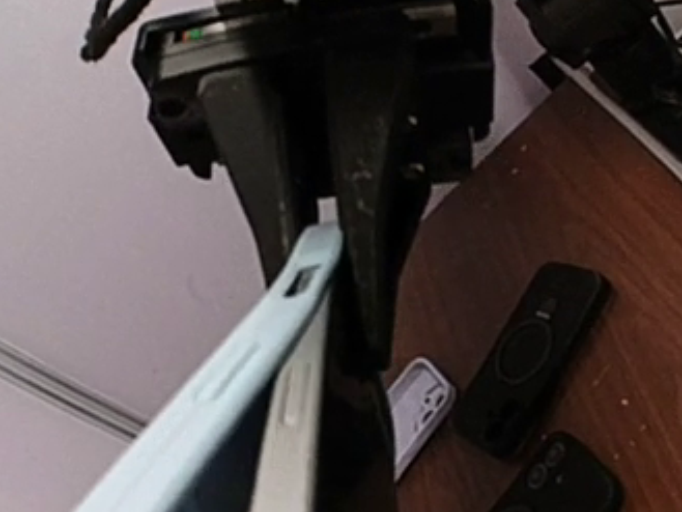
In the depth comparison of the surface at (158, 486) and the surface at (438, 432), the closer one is the surface at (158, 486).
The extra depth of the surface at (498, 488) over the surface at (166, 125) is 24.8cm.
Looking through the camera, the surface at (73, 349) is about 90.9cm away.
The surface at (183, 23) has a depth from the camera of 19.0cm.
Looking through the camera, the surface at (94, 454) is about 89.0cm away.
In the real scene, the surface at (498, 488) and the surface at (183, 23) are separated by 37.0cm, point to point.
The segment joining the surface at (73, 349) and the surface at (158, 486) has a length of 91.9cm.
